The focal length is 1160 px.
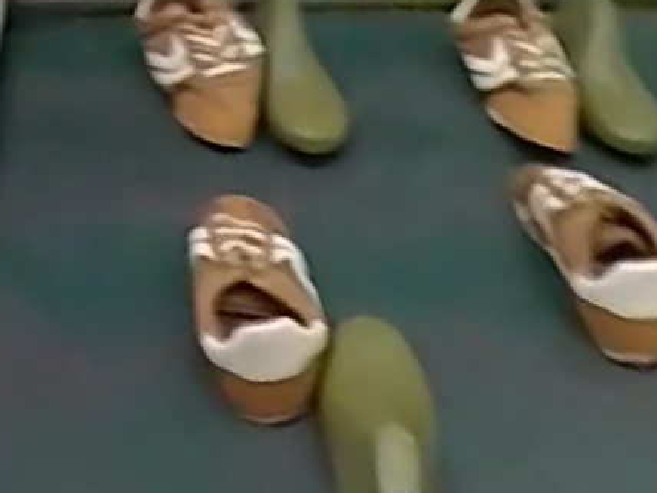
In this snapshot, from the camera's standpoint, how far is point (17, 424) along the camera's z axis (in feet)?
2.574

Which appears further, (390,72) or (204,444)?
(390,72)

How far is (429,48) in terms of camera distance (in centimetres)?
121.8

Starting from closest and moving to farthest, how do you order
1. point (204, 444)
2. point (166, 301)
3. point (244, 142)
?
point (204, 444) → point (166, 301) → point (244, 142)

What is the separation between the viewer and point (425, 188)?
1084 millimetres

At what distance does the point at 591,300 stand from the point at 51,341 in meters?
0.413

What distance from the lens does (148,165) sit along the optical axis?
41.33 inches

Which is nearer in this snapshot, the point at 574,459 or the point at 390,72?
the point at 574,459

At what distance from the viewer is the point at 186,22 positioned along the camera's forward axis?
1.114 meters

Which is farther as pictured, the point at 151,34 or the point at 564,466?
the point at 151,34

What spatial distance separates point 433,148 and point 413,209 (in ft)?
0.271

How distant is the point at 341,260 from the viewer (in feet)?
3.382

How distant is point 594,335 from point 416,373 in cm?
18.1

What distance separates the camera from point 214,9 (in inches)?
44.10

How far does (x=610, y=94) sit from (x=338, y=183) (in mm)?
300

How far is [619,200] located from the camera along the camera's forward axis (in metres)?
0.957

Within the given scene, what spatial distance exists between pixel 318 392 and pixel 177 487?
0.413 feet

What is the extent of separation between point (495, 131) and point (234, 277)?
37.6cm

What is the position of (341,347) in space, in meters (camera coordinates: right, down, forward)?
(0.009, 0.074, 0.857)

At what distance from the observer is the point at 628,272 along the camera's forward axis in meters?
0.900

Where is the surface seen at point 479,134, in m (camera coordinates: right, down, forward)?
(0.145, -0.108, 1.132)

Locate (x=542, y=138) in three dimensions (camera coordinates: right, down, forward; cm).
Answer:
(19.9, -10.1, 110.4)

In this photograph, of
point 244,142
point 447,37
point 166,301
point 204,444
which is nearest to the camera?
point 204,444
